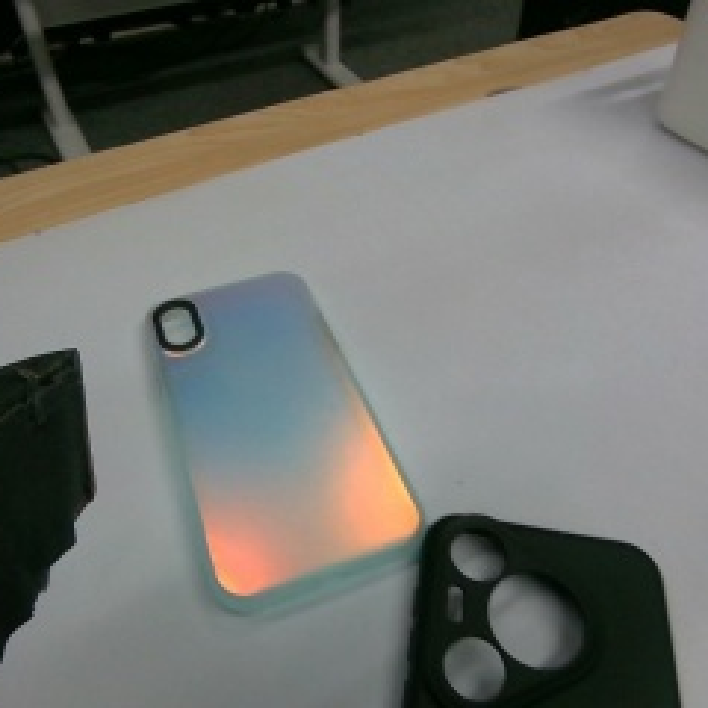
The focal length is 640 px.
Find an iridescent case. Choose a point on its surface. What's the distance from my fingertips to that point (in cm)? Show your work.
Where the fingertips would meet: pixel (402, 365), depth ≈ 11.2 cm
Iridescent case: pixel (305, 500), depth ≈ 23.0 cm
Ahead = object depth − fingertip depth = 23.0 − 11.2 = 11.8 cm
Right of the fingertips ≈ -2.4 cm
Down from the fingertips ≈ 5.0 cm
Total distance = √(ahead² + right² + down²) = √(11.8² + (-2.4)² + 5.0²) = 13.0 cm
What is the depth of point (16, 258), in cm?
31.9
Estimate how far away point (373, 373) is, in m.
0.272
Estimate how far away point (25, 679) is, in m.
0.188
